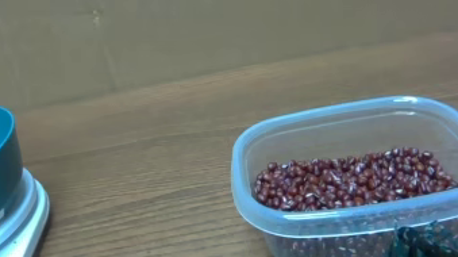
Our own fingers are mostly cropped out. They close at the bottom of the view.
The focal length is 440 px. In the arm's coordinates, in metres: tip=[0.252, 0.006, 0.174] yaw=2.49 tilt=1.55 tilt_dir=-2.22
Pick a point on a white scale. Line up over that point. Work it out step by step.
White scale: at (4, 242)
Spot straight below the gripper: below the image
Gap right in the image ~ -0.182 m
Gap up in the image ~ 0.194 m
Image right, in the arm's axes = (cos(yaw), sin(yaw)) = (cos(2.49), sin(2.49)) = (-0.795, 0.606)
Image up, in the arm's axes = (-sin(yaw), cos(yaw)) = (-0.606, -0.795)
Move = gap right * image right + gap up * image up = -0.182 * (-0.795, 0.606) + 0.194 * (-0.606, -0.795) = (0.027, -0.265) m
Target = tip + move = (0.252, 0.006) + (0.027, -0.265) = (0.279, -0.259) m
Length of the move = sqrt(0.027**2 + (-0.265)**2) = 0.266 m
Lined up before the move (within 0.02 m)? 0.266 >= 0.02, so no
